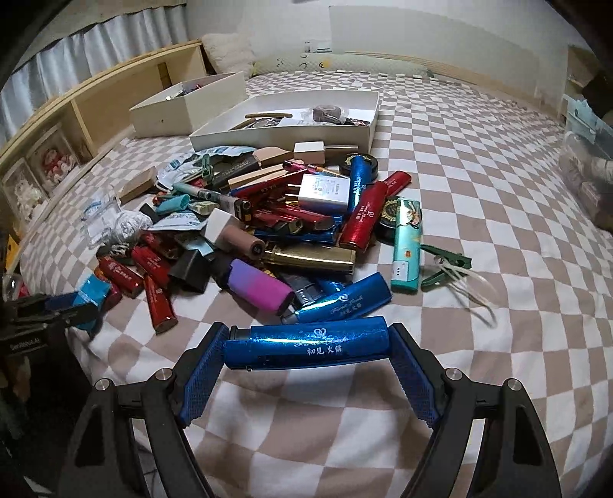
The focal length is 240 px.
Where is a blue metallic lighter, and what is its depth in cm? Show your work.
Location: (363, 339)
Edge pixels: (305, 324), (308, 367)
Apparent span = sqrt((308 - 305)^2 + (367 - 324)^2) = 43 px
Real span ≈ 2.0 cm
Distance from the camera = focal length * real span / apparent span = 240 * 2.0 / 43 = 11.2 cm
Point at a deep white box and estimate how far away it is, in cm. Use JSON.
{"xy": [158, 116], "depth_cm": 46.7}
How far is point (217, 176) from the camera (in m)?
0.27
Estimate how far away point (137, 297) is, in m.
0.18
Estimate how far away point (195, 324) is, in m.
0.16
